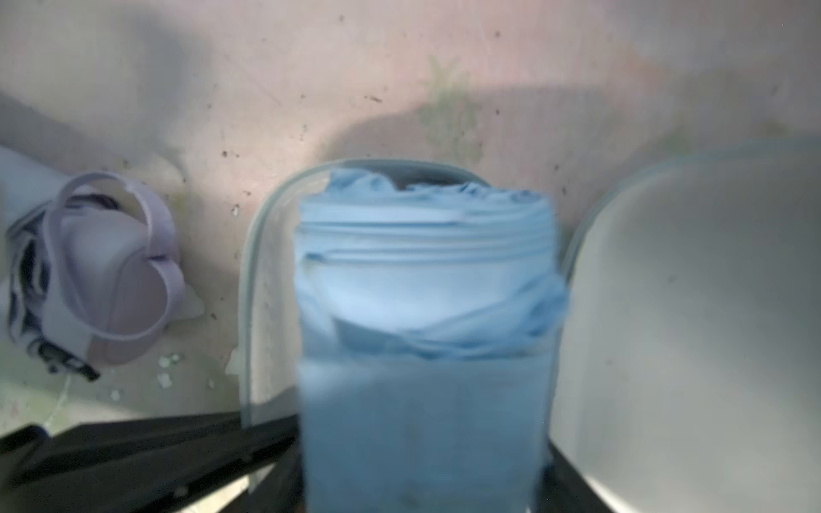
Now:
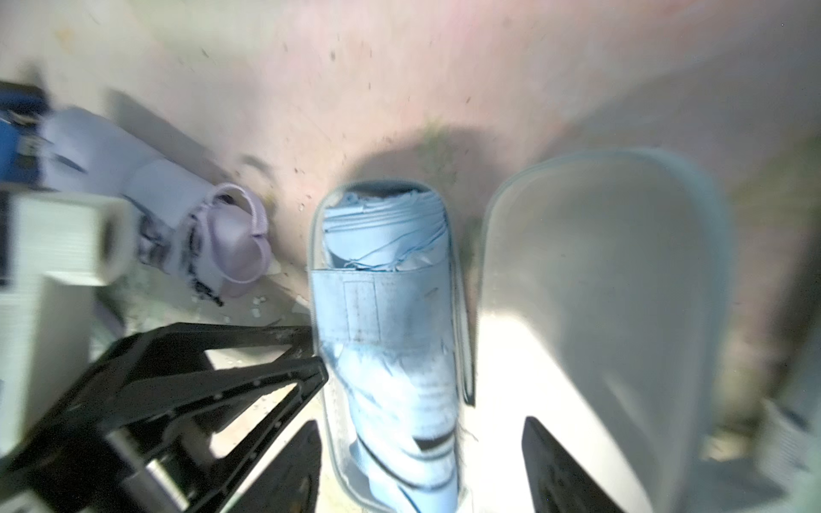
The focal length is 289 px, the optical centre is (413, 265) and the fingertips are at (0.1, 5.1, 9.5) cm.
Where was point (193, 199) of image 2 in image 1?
[33, 202]
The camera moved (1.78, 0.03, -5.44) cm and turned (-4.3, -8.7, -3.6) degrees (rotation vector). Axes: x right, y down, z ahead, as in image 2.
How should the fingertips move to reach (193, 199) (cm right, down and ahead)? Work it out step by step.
In image 1: (33, 202)
Lens distortion: small
With the camera's turn undone = (33, 202) rotated by (4.3, 8.7, 3.6) degrees = (132, 172)
Shift in x = 132 - 193 = -61 px
Pixels from centre = 132 - 413 = -281 px
Depth = (focal length * move right - pixels from centre * move ahead) / shift = (289 * 1.78 - (-281) * (-5.44)) / (-61) = (514.42 - 1528.64) / (-61) = -1014.22 / (-61) = 16.6 cm
Right of the camera ~ -12.7 cm
Down from the camera ~ -3.6 cm
Offset = (right, down, depth) - fingertips = (-12.7, -3.6, 16.6) - (0.1, 5.1, 9.5) = (-12.8, -8.7, 7.1) cm
Would closing now pinch that exact spot? no
